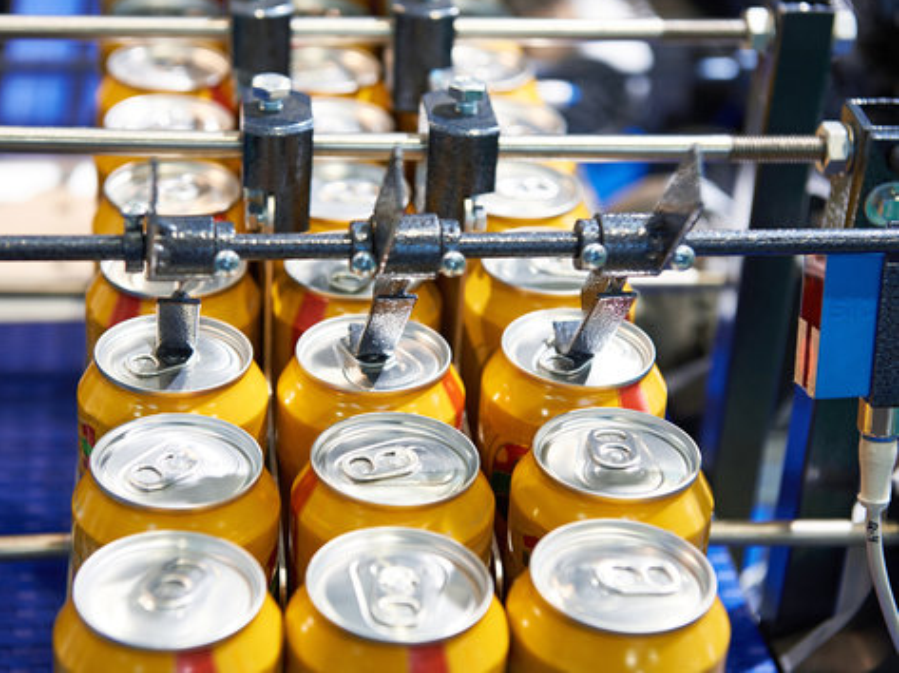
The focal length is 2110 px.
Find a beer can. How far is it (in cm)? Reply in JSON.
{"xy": [177, 485], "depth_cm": 65.4}
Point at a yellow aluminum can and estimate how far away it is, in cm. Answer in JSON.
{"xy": [554, 390], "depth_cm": 69.7}
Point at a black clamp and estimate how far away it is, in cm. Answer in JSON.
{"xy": [276, 154], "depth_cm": 73.4}
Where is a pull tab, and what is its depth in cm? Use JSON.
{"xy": [639, 576], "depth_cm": 62.8}
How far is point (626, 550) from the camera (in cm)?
63.9
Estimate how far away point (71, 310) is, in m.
1.084
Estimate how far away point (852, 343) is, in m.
0.697
